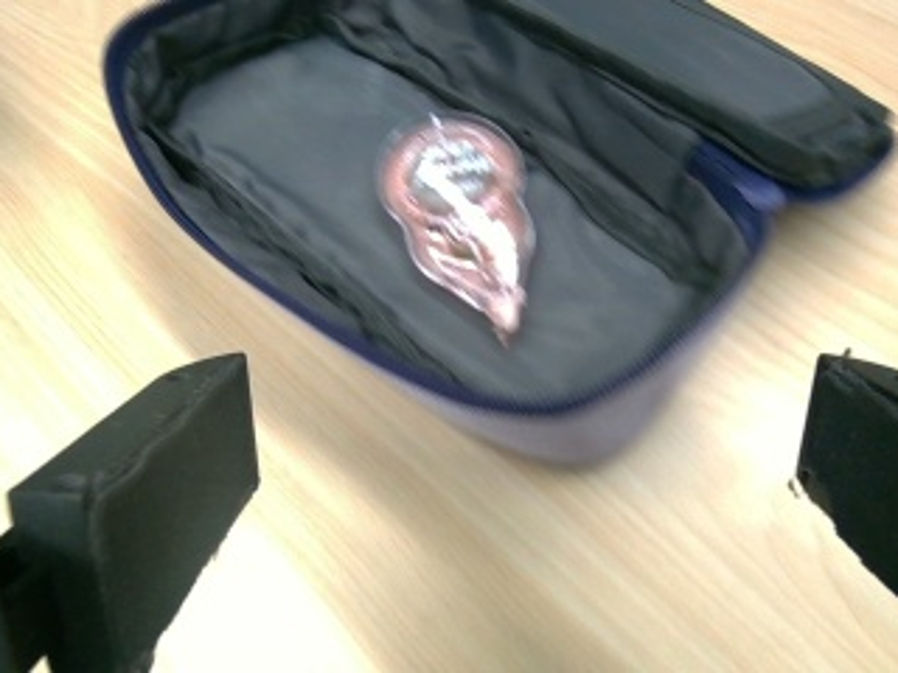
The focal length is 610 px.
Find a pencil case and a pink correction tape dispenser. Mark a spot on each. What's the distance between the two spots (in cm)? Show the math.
Pencil case: at (677, 127), depth ≈ 19.1 cm
Pink correction tape dispenser: at (450, 175), depth ≈ 22.9 cm
Gap in the image plane ≈ 7.3 cm
Depth gap = 22.9 - 19.1 = 3.8 cm
Total distance = √(gap in the image plane² + depth gap²) = √(7.3² + 3.8²) = 8.2 cm
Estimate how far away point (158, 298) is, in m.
0.214
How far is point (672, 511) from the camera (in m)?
0.179
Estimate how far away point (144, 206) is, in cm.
23.4
